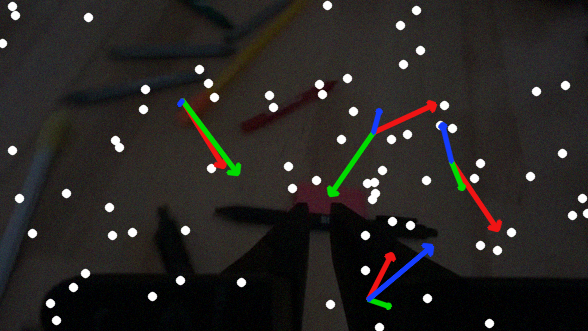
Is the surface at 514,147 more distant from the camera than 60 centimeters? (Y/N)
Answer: N
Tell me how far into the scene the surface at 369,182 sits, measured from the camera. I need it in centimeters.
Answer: roughly 21.3 centimeters
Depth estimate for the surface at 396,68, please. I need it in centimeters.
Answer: roughly 26.9 centimeters
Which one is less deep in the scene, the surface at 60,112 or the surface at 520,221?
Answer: the surface at 60,112
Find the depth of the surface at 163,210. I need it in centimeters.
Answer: roughly 17.1 centimeters
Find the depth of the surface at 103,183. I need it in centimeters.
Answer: roughly 17.1 centimeters
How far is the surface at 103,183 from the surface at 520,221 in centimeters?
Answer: roughly 29.6 centimeters
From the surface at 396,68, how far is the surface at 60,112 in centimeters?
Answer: roughly 25.6 centimeters
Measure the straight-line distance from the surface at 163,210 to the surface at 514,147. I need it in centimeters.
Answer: roughly 29.2 centimeters
